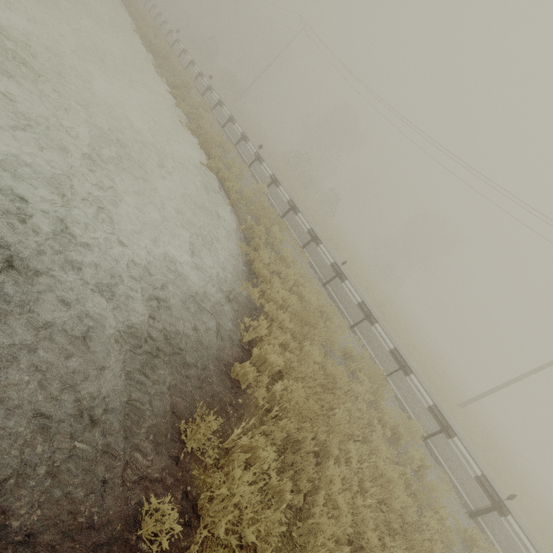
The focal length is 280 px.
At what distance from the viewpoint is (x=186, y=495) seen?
268cm

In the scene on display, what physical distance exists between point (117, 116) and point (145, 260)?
5665 mm

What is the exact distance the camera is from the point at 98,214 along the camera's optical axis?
4.43 metres

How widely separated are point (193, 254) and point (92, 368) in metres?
3.30

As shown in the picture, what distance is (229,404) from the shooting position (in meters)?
3.83

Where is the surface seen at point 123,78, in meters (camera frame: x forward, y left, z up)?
(10.35, 5.74, 7.42)

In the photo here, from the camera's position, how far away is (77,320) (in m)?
3.05

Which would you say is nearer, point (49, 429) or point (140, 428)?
point (49, 429)

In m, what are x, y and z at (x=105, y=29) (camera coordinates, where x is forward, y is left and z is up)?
(12.83, 7.92, 11.45)

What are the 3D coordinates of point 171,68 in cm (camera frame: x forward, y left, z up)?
(1620, 615, 1218)

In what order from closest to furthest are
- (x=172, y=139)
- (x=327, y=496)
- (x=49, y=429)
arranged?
1. (x=49, y=429)
2. (x=327, y=496)
3. (x=172, y=139)

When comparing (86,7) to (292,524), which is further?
(86,7)

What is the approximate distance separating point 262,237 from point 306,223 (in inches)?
184

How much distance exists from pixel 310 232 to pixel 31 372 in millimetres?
10922

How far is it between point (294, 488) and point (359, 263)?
1088 inches

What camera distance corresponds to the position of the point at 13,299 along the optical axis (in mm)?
2705

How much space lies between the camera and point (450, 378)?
81.7 feet

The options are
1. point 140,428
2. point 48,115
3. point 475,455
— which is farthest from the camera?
point 475,455

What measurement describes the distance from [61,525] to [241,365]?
257 centimetres

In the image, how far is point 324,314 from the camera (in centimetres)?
845

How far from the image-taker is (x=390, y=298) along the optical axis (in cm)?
3095

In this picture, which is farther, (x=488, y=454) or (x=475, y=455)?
(x=488, y=454)
